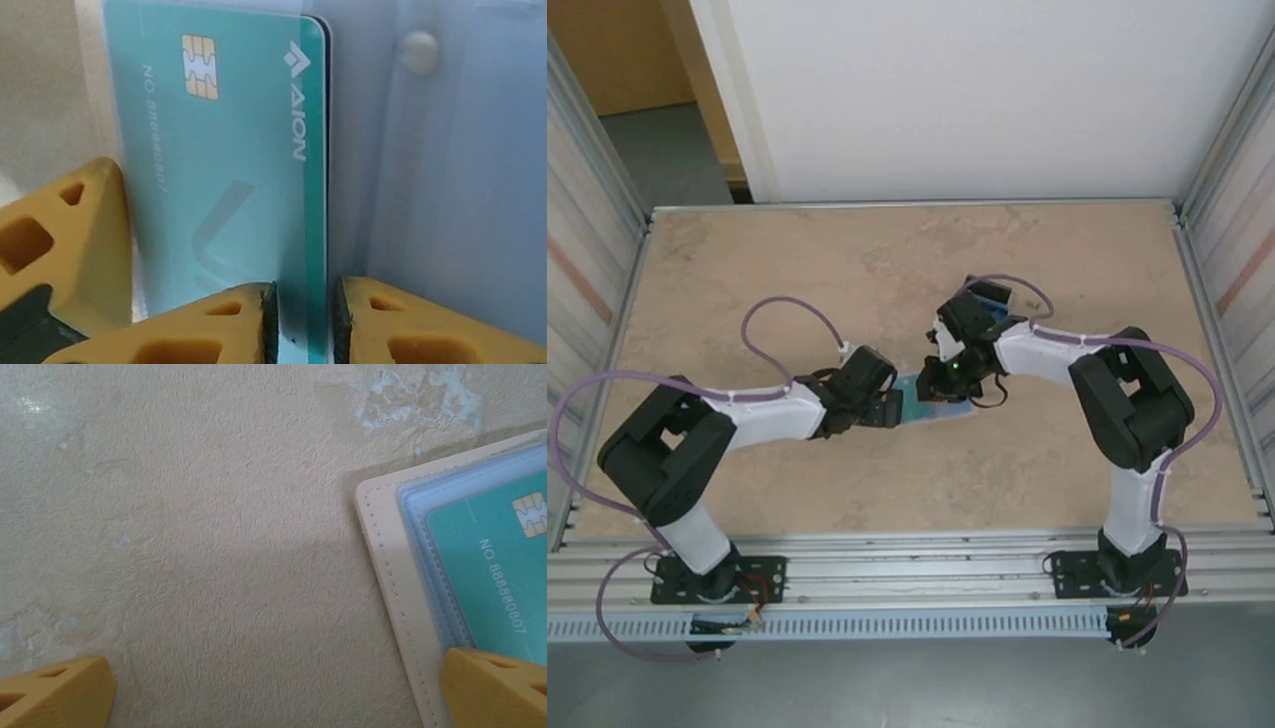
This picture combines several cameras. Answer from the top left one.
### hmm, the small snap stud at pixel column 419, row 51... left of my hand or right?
Right, judging by the image.

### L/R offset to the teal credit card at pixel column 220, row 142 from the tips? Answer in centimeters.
Close to 1.6 cm left.

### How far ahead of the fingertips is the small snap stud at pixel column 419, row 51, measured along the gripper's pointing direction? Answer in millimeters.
Approx. 8 mm.

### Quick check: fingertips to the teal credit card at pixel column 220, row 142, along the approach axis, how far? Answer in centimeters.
Looks like 1.5 cm.

